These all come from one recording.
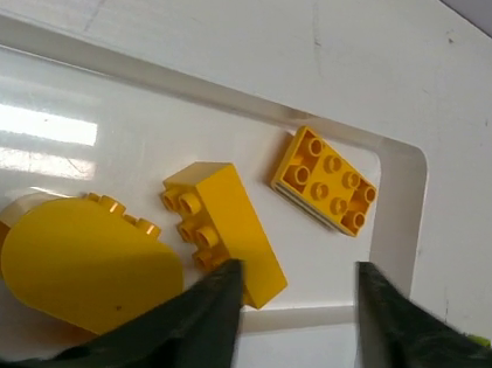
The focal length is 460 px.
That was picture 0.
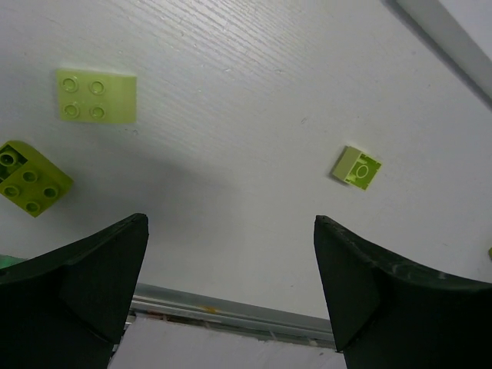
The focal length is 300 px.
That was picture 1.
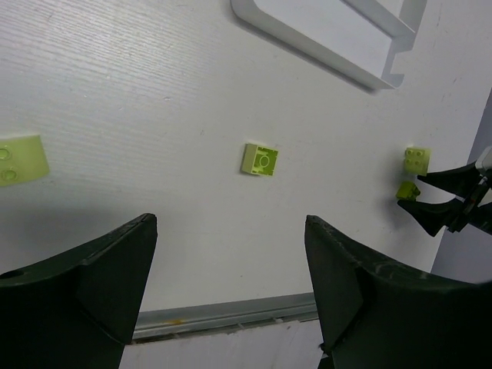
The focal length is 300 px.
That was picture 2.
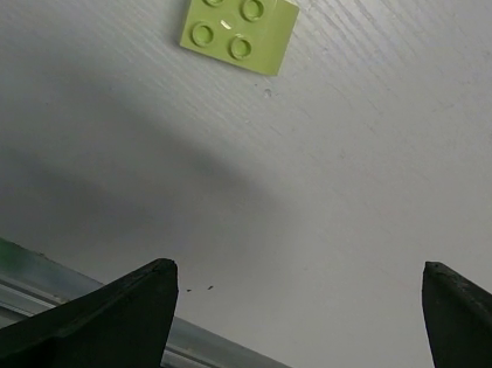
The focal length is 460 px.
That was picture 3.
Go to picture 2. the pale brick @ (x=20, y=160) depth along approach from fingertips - 7.2 cm
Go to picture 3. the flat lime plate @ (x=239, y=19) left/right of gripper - left
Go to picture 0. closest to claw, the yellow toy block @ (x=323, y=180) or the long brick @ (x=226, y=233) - the long brick
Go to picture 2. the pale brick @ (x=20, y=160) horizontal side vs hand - left
